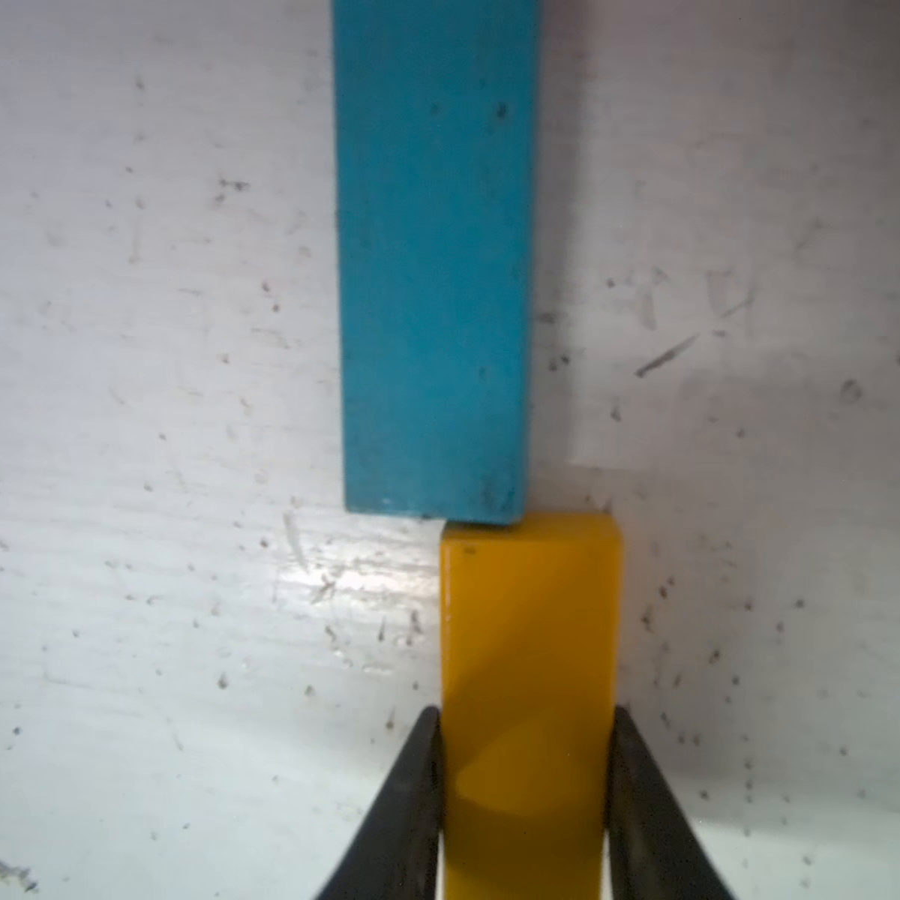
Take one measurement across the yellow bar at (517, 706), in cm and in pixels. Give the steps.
Real span ≈ 2.8 cm
Opposite edges: (442, 706), (613, 706)
Span in pixels = 613 - 442 = 171 px
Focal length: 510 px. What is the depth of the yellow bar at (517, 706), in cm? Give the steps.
Depth = focal length * real span / span in pixels = 510 * 2.8 / 171 = 8.4 cm
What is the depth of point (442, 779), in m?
0.09
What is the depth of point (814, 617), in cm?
9.4
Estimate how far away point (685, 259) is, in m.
0.09
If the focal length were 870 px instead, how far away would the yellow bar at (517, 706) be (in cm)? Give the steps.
Depth = focal length * real span / span in pixels = 870 * 2.8 / 171 = 14.2 cm
